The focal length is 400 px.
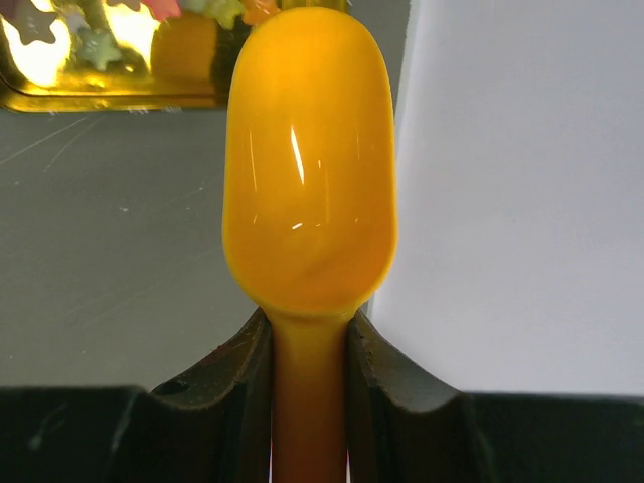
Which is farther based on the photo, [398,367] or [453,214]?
[453,214]

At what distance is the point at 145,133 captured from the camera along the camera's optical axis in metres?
0.29

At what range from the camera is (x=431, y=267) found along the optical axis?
603 millimetres

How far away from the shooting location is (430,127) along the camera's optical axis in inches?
19.47

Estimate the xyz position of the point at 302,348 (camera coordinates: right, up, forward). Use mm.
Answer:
(-6, -31, 117)

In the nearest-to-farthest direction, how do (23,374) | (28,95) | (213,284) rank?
(28,95), (23,374), (213,284)

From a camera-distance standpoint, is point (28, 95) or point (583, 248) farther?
point (583, 248)

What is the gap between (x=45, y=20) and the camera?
0.22 meters

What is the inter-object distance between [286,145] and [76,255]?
0.26 metres

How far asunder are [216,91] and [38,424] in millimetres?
300

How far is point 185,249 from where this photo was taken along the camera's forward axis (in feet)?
1.21

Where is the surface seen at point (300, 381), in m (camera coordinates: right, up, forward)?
(-0.006, -0.040, 0.115)

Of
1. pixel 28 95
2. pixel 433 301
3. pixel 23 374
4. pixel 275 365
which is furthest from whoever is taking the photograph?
pixel 433 301

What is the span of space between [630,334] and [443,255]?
234mm

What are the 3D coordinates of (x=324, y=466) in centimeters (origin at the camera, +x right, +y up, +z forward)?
(0.1, -6.4, 11.3)

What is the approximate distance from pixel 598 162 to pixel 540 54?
0.385ft

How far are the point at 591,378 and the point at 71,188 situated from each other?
1.939 ft

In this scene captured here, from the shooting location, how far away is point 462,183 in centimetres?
49.7

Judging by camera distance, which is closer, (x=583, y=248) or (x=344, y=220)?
(x=344, y=220)

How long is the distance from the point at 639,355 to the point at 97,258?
55.5 cm

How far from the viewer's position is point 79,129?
0.848ft

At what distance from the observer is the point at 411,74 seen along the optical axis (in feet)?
1.53

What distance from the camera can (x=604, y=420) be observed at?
0.115 ft
